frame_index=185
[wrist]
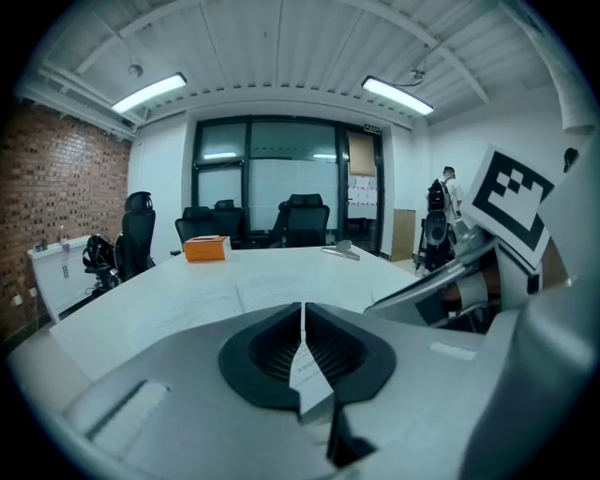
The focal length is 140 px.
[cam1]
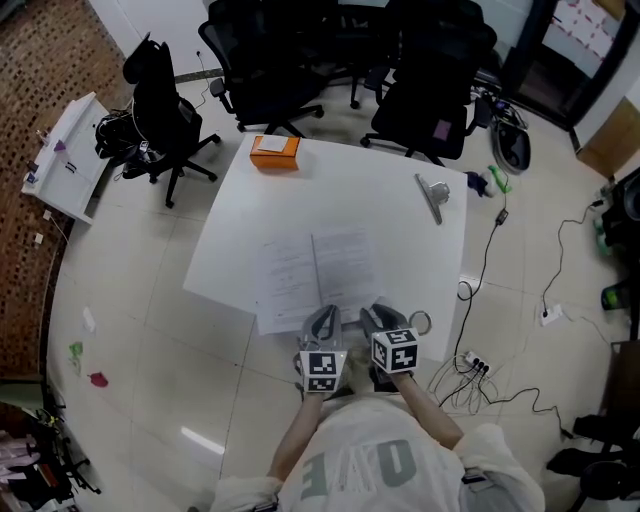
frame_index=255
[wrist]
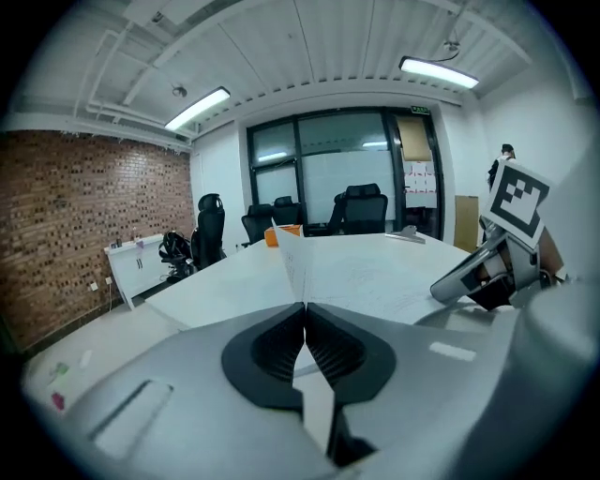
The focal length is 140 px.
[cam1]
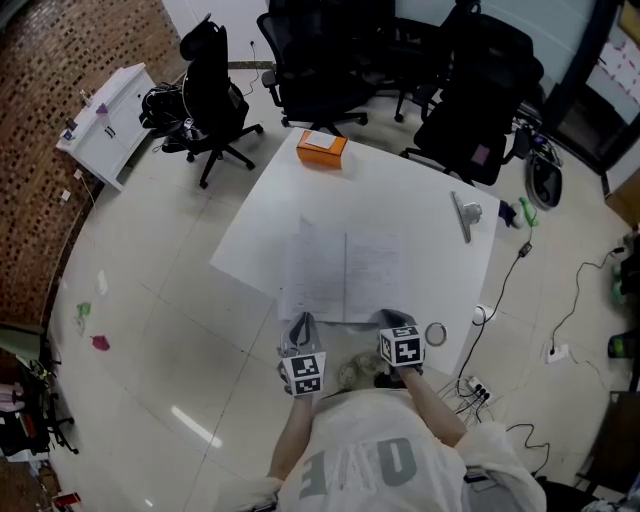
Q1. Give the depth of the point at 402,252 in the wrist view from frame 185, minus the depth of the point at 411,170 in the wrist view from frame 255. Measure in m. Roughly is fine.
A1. 0.5

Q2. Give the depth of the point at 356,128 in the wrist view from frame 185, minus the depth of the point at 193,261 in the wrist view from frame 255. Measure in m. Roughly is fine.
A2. 1.1

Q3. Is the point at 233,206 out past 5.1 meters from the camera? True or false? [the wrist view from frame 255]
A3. False

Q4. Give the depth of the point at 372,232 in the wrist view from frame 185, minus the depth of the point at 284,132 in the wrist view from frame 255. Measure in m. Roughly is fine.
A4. 0.4

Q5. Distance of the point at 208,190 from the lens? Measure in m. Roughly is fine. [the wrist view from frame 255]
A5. 2.3

